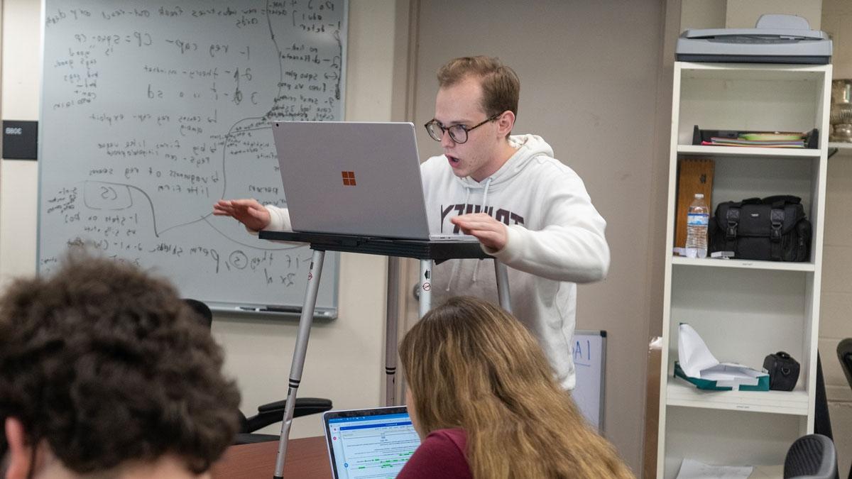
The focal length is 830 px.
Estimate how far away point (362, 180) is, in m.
1.59
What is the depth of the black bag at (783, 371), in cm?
288.7
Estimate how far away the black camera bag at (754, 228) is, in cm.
286.9
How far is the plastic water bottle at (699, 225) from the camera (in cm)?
290.0
